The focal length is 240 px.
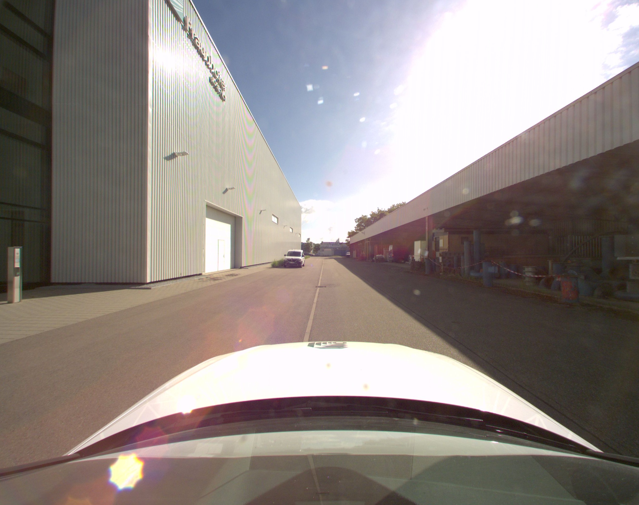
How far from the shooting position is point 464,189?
1225 centimetres

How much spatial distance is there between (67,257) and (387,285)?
13.2 m

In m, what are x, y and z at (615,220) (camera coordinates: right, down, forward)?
(20.42, -2.14, 16.76)

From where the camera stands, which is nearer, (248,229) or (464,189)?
(464,189)

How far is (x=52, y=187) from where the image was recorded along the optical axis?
9.58m

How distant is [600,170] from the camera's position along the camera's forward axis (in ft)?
30.4

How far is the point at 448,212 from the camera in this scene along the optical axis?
23120mm

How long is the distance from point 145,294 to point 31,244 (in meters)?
5.87

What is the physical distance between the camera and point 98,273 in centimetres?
960

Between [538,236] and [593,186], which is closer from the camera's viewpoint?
[593,186]

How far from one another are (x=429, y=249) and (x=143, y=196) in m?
16.4

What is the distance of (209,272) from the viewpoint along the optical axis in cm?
1614

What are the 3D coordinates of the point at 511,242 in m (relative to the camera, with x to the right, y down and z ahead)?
(13.87, -0.66, 17.66)

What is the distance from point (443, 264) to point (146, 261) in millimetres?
15318

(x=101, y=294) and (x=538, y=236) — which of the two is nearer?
(x=101, y=294)

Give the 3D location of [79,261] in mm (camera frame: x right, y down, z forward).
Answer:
(-9823, 417, 9610)

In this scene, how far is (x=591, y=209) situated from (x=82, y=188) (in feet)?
96.2

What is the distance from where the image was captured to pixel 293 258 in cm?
2318

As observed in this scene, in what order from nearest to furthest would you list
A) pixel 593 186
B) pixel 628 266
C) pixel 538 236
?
pixel 628 266 → pixel 593 186 → pixel 538 236

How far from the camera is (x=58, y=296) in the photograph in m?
7.59

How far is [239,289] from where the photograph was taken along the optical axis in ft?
31.6

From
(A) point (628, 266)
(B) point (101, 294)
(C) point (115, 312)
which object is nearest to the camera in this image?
(C) point (115, 312)

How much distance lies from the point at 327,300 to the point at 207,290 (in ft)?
15.5
